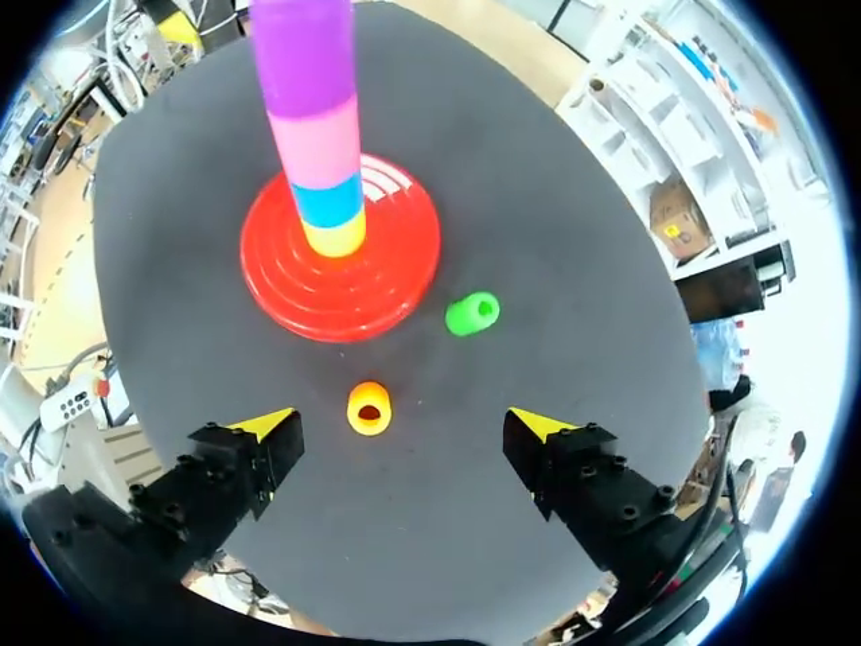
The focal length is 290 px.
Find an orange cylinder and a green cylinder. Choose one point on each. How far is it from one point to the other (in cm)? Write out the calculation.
Orange cylinder: pixel (370, 405), depth ≈ 17.6 cm
Green cylinder: pixel (472, 314), depth ≈ 18.6 cm
Offset across the image ≈ 8.9 cm
Depth offset = 18.6 - 17.6 = 1.0 cm
Straight-line distance = √(offset across the image² + depth offset²) = √(8.9² + 1.0²) = 9.0 cm
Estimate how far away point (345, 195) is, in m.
0.139
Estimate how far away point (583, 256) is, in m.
0.265
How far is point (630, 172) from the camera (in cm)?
96.6
